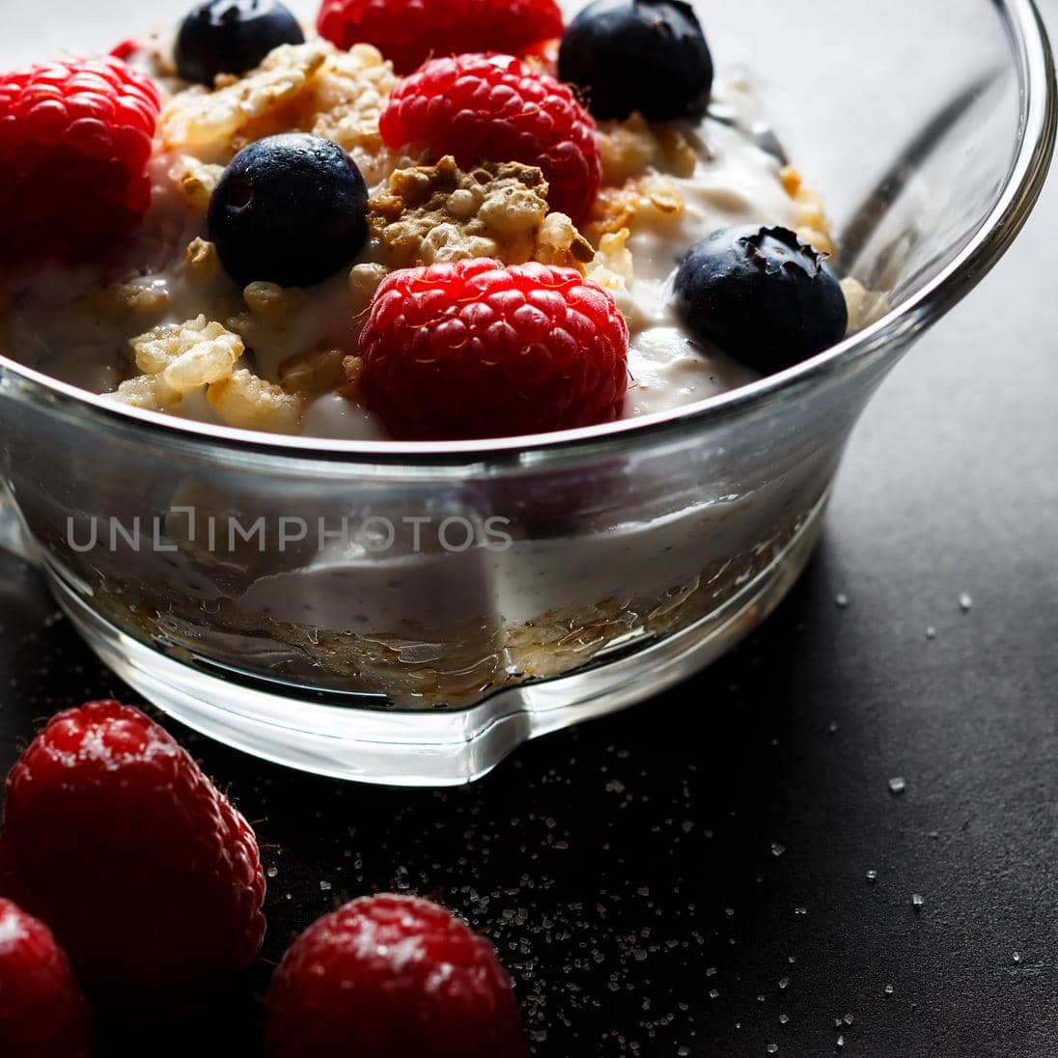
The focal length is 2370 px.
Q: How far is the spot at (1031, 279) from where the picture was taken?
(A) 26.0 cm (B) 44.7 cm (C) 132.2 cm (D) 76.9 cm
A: A
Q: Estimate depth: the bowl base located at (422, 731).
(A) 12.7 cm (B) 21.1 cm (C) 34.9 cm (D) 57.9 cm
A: B
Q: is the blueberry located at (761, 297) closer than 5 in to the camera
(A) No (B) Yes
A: A
